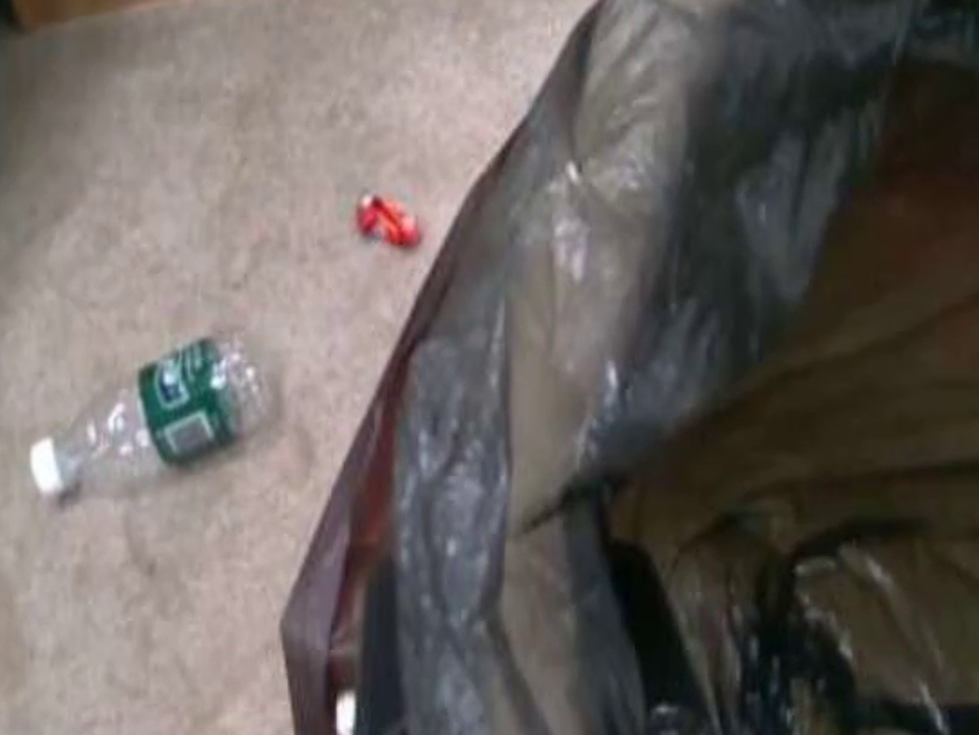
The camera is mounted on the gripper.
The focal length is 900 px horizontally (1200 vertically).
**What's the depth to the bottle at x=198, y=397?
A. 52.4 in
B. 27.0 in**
B

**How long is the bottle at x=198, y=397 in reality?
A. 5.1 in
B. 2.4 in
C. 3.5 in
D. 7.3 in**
D

